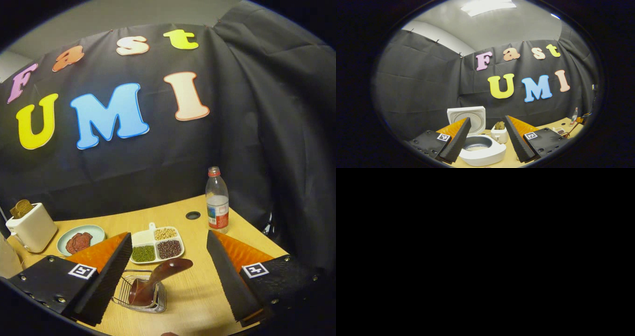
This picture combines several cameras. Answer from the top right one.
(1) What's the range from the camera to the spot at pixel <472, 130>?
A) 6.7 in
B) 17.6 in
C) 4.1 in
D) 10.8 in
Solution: B
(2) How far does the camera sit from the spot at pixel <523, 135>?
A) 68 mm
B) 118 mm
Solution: A
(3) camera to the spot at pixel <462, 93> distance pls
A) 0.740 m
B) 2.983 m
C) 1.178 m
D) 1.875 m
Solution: C
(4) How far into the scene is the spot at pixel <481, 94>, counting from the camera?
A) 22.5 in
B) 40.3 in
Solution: B
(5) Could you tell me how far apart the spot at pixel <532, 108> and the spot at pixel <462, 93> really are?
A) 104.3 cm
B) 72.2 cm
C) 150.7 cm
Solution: A
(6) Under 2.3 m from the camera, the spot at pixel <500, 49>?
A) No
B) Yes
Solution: B
